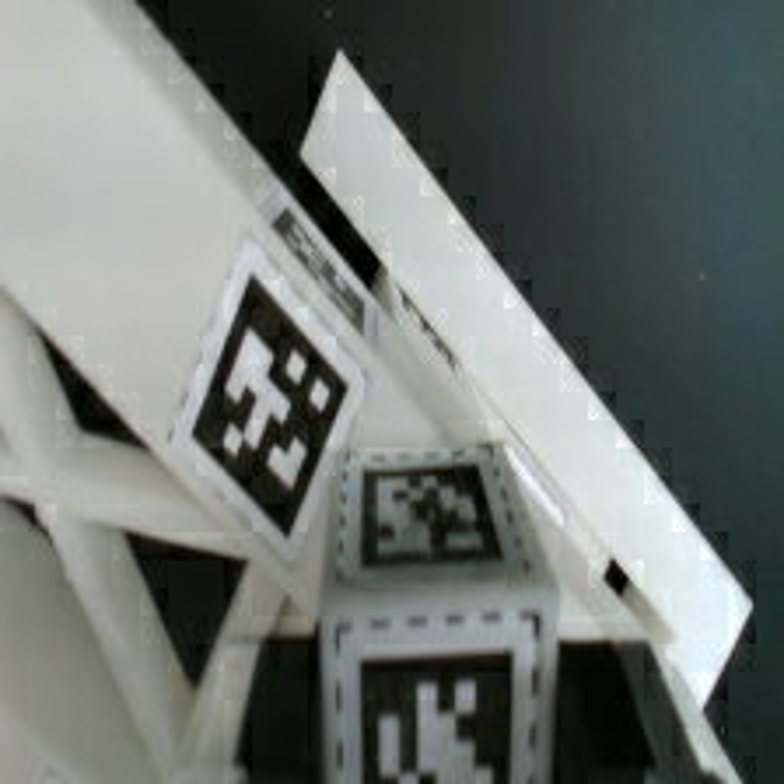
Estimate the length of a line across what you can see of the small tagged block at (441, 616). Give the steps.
True size ~ 2.8 cm
Edges: (323, 616), (554, 616)
Size in the image = 554 - 323 = 231 px
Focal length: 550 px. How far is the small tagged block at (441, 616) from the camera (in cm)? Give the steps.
Distance from the camera = focal length * true size / size in the image = 550 * 2.8 / 231 = 6.7 cm
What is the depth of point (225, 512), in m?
0.099
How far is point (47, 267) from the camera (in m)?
0.092
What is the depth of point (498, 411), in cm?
16.8
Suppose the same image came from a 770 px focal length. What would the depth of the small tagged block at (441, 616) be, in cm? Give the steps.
Distance from the camera = focal length * true size / size in the image = 770 * 2.8 / 231 = 9.3 cm
